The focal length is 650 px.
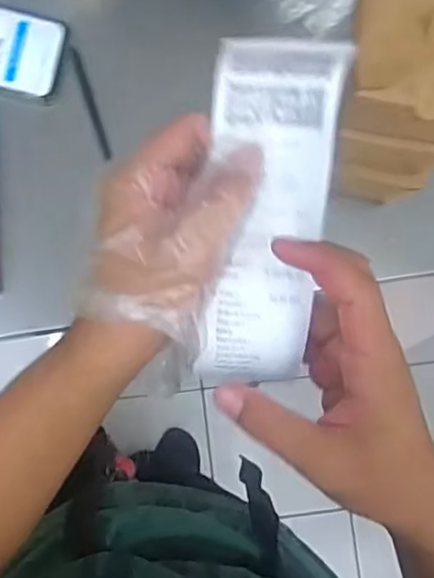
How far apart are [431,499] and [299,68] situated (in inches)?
8.18

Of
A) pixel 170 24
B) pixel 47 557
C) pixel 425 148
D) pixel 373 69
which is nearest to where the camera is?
pixel 47 557

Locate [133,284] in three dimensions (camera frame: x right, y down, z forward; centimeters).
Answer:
(-3.9, -0.2, 30.1)

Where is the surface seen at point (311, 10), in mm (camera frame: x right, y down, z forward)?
(85, -256, 633)

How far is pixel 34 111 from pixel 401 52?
0.323 meters

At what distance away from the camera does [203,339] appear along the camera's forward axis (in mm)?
330

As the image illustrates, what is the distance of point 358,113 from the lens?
0.536 meters

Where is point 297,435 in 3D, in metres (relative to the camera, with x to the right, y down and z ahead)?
(0.037, 0.068, 0.305)

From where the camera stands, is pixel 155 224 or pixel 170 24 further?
pixel 170 24

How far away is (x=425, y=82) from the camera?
17.61 inches

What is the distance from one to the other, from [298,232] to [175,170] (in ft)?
0.219

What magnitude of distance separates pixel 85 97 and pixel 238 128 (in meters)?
0.348

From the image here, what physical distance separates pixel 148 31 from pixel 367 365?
630mm

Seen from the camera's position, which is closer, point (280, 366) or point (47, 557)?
point (280, 366)

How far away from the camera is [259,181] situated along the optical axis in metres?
0.316

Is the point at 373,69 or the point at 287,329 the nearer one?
the point at 287,329

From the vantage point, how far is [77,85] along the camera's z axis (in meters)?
0.611

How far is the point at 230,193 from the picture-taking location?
304 millimetres

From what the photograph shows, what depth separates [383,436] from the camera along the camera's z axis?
299 mm

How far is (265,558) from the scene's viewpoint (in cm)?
43.9

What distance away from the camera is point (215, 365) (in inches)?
13.27

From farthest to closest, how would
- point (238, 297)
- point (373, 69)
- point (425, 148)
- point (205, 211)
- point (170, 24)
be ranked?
point (170, 24), point (425, 148), point (373, 69), point (238, 297), point (205, 211)

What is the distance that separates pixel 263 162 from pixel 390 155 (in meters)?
0.261
